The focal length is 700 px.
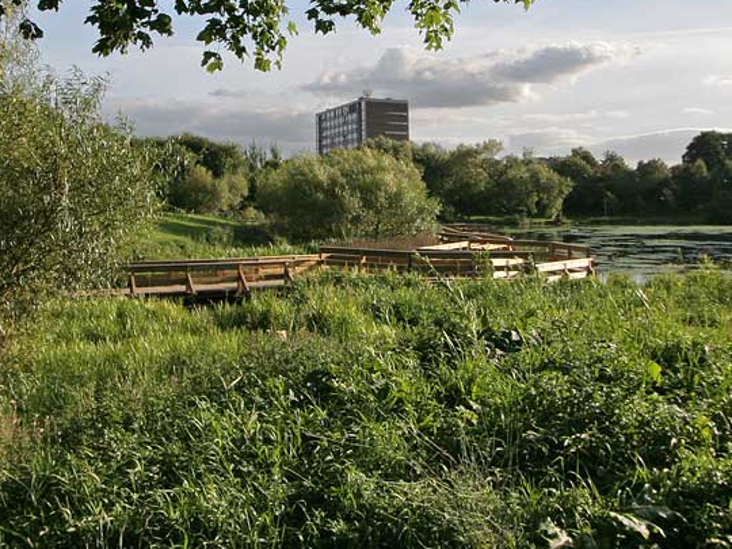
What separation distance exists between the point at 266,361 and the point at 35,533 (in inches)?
106

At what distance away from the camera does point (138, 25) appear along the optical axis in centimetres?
546

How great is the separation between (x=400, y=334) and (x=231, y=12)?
4.05 m

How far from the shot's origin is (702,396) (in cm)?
557

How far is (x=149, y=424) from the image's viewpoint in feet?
16.4

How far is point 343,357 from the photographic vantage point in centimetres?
633

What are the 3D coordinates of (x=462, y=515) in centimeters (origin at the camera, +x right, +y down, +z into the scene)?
(49, 124, 381)

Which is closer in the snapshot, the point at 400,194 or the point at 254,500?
the point at 254,500

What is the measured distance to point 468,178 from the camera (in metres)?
75.1

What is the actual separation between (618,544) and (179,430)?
279 centimetres

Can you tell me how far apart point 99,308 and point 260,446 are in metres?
8.89

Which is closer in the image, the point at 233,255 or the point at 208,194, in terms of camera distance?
the point at 233,255

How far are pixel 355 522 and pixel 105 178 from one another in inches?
213

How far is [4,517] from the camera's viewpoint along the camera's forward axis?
3.97 m

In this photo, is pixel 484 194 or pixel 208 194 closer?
pixel 208 194

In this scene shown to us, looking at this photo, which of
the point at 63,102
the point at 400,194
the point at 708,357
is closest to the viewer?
the point at 708,357

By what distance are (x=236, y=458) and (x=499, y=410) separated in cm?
193

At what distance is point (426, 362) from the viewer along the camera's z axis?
21.7ft

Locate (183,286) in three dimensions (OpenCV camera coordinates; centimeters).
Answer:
(-427, 26, 1614)

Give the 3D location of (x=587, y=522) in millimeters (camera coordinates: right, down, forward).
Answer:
(1177, 1310, 3965)

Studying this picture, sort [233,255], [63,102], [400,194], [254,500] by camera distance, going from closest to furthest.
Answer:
[254,500] < [63,102] < [233,255] < [400,194]

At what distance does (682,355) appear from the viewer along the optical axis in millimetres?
6544

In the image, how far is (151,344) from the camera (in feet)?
31.0
